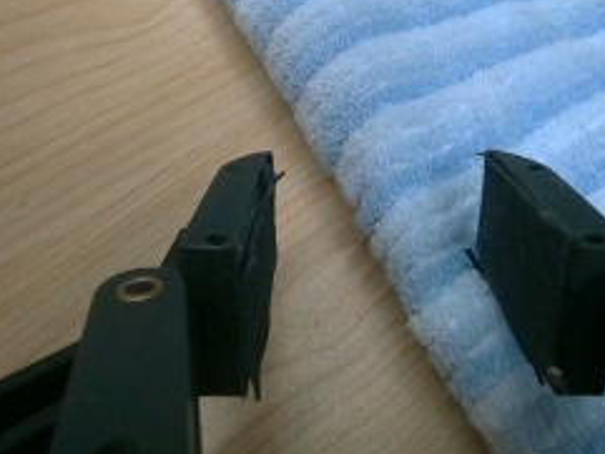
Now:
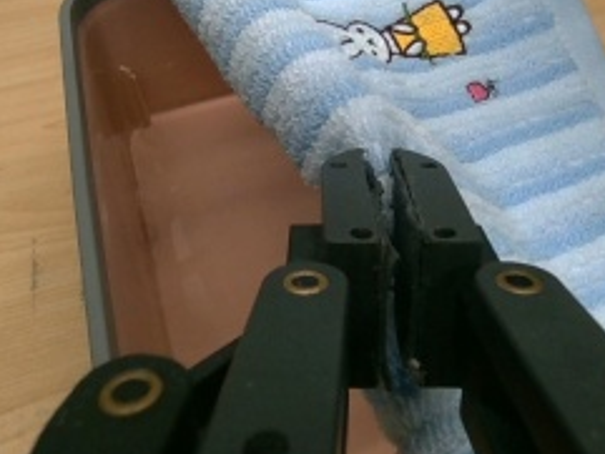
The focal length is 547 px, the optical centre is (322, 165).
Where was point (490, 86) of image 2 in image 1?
moved
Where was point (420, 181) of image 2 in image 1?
on the gripper
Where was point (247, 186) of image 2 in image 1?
out of view
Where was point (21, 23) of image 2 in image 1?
out of view
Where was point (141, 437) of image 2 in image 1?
on the gripper
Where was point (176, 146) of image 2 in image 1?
out of view
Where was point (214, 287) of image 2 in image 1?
out of view
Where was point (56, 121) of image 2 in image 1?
out of view
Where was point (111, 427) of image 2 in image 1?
on the gripper
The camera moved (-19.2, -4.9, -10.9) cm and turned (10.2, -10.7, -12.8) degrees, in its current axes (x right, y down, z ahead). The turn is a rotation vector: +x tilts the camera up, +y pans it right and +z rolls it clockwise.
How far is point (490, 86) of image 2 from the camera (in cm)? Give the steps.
Same point in image 1: it moved, so can't triangulate
Depth by eye: about 18.4 cm
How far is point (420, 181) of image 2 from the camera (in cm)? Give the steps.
Same point in image 1: it moves with the camera, so can't triangulate
Depth by eye: about 9.6 cm
